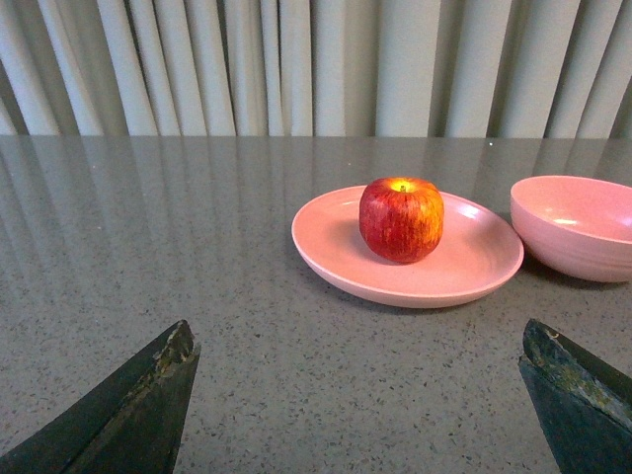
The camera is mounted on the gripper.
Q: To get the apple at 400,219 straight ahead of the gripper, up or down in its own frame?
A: In the gripper's own frame, pointing straight at the apple at 400,219 requires the gripper to move down.
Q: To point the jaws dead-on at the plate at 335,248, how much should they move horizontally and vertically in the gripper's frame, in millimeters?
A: Move the gripper 9 millimeters right and 111 millimeters down.
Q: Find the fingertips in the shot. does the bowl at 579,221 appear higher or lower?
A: The bowl at 579,221 is higher in the shot.
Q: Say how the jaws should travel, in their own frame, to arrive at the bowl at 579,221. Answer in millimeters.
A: Using the gripper's own axes, the move from the fingertips to the bowl at 579,221 is 251 millimeters right, 105 millimeters down and 266 millimeters forward.
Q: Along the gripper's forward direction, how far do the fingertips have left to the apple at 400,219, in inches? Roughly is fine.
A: 7 inches ahead.
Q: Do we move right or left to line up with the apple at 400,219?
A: Pretty sure it's right.
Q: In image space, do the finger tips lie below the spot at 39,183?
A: Yes.
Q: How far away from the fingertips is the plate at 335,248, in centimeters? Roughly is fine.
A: About 25 centimeters from the plate at 335,248.
